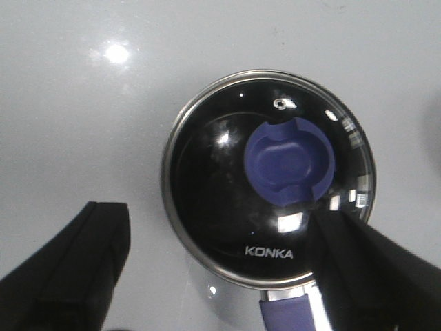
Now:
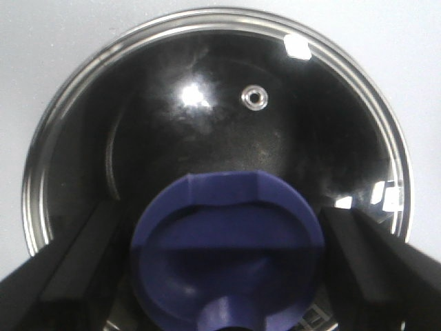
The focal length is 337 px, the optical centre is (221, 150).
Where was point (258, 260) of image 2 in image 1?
[302, 156]
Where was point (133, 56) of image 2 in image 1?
[211, 95]
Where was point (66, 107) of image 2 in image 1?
[180, 122]
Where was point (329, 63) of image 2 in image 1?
[309, 88]
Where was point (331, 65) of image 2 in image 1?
[310, 89]
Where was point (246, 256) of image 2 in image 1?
[297, 154]
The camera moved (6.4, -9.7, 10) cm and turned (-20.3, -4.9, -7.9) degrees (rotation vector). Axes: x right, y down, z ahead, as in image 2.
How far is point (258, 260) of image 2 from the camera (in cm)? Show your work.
Same point in image 1: (302, 156)
Lens distortion: small
Corrected for the turn = (302, 156) rotated by (20.3, 4.9, 7.9) degrees = (346, 46)
Shift in y = 46 - 260 = -214 px
Pixels from centre = 46 - 150 = -104 px
Depth = (focal length * move down - pixels from centre * move ahead) / shift = (337 * (-9.7) - (-104) * 10) / (-214) = (-3268.9 - (-1040)) / (-214) = -2228.9 / (-214) = 10.4 cm
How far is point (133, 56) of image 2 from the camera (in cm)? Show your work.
Same point in image 1: (211, 95)
Lens distortion: small
Corrected for the turn = (211, 95) rotated by (20.3, 4.9, 7.9) degrees = (258, -40)
Shift in x = 258 - 133 = 125 px
Pixels from centre = 258 - 221 = 37 px
Depth = (focal length * move right - pixels from centre * move ahead) / shift = (337 * 6.4 - 37 * 10) / 125 = (2156.8 - 370) / 125 = 1786.8 / 125 = 14.3 cm
